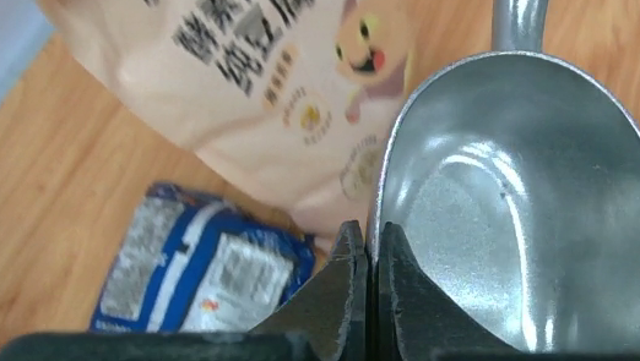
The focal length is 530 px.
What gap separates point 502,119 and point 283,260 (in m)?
0.299

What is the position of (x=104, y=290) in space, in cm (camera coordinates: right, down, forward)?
(-17.3, 9.0, 45.3)

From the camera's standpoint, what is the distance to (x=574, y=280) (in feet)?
0.493

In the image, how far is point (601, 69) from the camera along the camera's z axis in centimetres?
48.0

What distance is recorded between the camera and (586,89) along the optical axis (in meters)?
0.135

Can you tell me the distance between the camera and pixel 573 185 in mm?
149

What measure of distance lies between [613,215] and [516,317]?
42 mm

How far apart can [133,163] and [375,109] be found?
0.251 metres

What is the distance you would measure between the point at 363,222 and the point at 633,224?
0.985ft

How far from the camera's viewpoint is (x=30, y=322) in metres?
0.480

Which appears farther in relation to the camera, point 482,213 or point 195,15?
point 195,15

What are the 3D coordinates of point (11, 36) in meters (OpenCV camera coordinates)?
(-0.325, -0.154, 0.595)

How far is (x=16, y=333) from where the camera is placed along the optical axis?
478 mm

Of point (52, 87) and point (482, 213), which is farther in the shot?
point (52, 87)

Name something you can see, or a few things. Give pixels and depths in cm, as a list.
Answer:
- blue-and-white printed bag (199, 266): 41.5 cm
- shiny metal scoop (524, 204): 15.7 cm

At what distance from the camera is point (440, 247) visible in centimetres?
15.7

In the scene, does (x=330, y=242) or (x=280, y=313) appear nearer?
(x=280, y=313)

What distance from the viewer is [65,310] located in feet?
1.571
